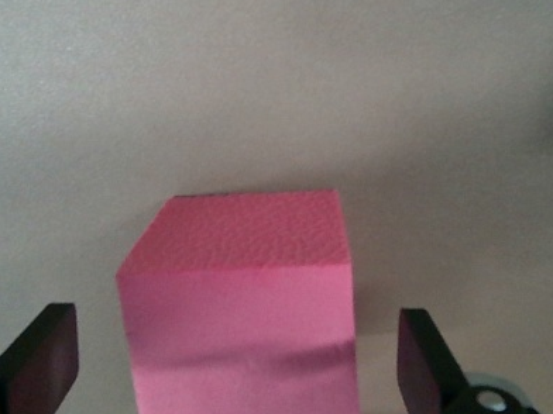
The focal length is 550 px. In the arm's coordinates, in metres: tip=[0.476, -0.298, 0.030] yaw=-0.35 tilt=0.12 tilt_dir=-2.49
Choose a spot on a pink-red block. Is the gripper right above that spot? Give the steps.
Pink-red block: pixel (237, 320)
Where the gripper would land: (238, 336)
Gap right in the picture ≈ 0.004 m
Gap up in the picture ≈ 0.021 m
Picture right, in the arm's axes = (cos(yaw), sin(yaw)) = (cos(-0.35), sin(-0.35)) = (0.939, -0.343)
Picture up, in the arm's axes = (-sin(yaw), cos(yaw)) = (0.343, 0.939)
Move = gap right · picture right + gap up · picture up = 0.004 · (0.939, -0.343) + 0.021 · (0.343, 0.939) = (0.011, 0.018) m
New position = tip + move = (0.476, -0.298) + (0.011, 0.018) = (0.487, -0.280) m
Distance to move = √(0.011² + 0.018²) = 0.021 m
Lined up (within 0.02 m)? 0.021 ≥ 0.02, so no
